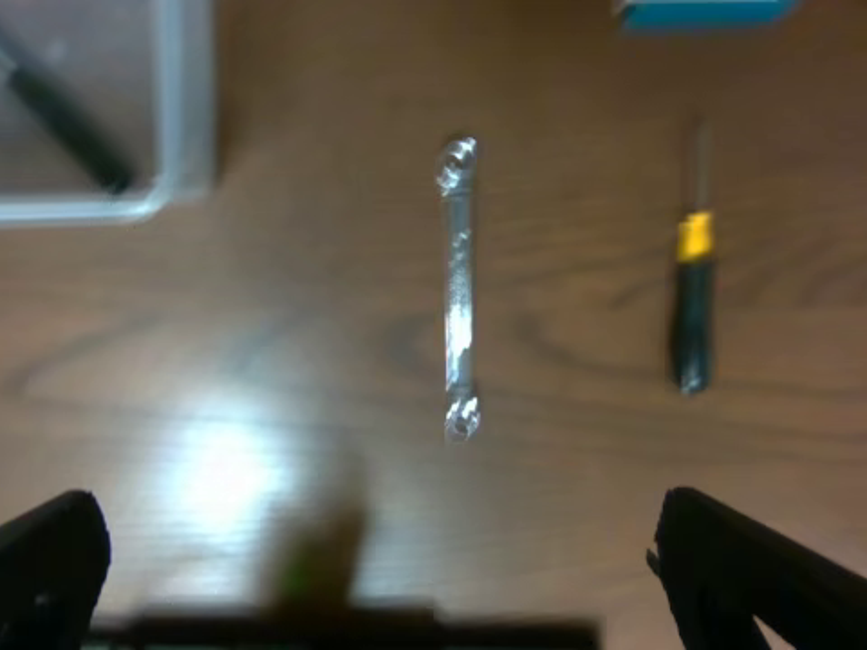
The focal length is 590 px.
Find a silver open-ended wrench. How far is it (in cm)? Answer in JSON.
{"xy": [457, 159], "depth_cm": 32.5}
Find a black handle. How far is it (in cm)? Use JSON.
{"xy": [69, 125], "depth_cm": 32.4}
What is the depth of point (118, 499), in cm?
36.4
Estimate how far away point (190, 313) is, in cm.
34.4
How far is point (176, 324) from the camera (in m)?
0.34
